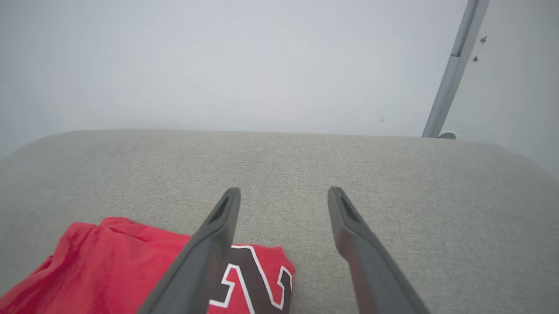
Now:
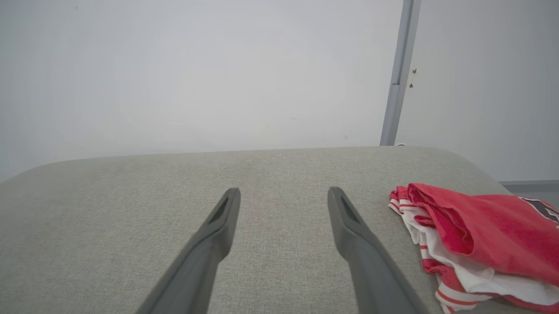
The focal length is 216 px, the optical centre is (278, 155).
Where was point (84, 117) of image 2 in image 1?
[91, 85]
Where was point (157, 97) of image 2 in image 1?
[163, 64]
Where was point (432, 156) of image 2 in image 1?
[499, 160]
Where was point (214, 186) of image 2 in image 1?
[212, 184]
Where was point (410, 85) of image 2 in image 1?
[474, 58]
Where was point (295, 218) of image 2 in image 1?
[308, 245]
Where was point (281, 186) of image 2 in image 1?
[293, 192]
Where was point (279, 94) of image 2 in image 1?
[303, 64]
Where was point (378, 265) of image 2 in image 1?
on the gripper
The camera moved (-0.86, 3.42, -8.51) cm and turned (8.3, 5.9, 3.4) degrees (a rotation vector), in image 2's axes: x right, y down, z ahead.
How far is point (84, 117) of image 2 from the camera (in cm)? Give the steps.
Same point in image 1: (91, 85)
Lens distortion: too large to triangulate
Estimated depth ≈ 66.5 cm
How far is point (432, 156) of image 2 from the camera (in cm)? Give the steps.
Same point in image 1: (499, 160)
Lens distortion: too large to triangulate
Estimated depth ≈ 42.5 cm
